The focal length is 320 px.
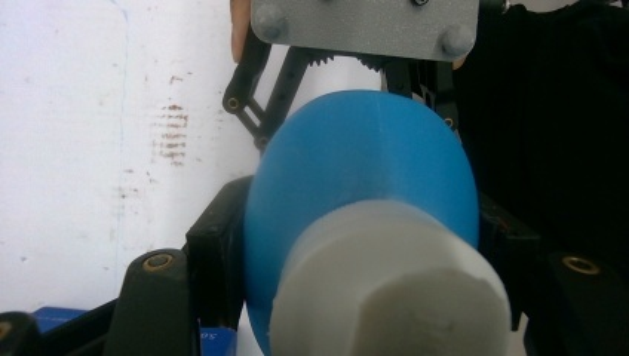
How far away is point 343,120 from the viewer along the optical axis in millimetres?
76

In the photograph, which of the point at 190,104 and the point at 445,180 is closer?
the point at 445,180

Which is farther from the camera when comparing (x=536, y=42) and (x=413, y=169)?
(x=536, y=42)

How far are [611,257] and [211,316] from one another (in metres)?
0.444

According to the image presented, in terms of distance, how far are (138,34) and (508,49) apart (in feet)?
1.562

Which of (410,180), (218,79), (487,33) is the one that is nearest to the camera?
(410,180)

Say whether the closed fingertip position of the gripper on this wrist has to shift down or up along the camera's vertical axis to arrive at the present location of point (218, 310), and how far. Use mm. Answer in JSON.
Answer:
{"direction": "down", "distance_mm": 24}

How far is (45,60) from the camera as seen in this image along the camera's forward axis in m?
0.372

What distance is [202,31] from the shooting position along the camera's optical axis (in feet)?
1.217

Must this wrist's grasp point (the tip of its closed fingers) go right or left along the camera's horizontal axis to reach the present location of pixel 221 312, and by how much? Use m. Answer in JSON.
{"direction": "left", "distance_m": 0.032}

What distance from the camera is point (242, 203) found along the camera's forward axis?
3.43 inches

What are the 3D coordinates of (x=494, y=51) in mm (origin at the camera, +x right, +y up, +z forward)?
(253, 177, 444)

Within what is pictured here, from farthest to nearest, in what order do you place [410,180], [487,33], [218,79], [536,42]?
[487,33], [536,42], [218,79], [410,180]

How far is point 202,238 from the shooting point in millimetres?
71

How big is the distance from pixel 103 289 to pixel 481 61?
58.8 centimetres

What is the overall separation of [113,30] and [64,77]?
8.1cm

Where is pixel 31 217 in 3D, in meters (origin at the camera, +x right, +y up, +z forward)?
(-0.344, -0.048, 0.389)

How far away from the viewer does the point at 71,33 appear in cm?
36.9

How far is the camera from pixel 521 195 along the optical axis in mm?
415

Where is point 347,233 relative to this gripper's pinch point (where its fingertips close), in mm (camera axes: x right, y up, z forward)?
(-5, -3, -57)

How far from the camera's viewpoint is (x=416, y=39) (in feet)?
0.364

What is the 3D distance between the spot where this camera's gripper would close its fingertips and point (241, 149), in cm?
29.2

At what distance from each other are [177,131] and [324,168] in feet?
1.160

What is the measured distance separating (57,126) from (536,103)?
23.10 inches

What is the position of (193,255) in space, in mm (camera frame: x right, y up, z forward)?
(-27, -18, 72)

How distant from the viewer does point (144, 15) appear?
0.368 metres
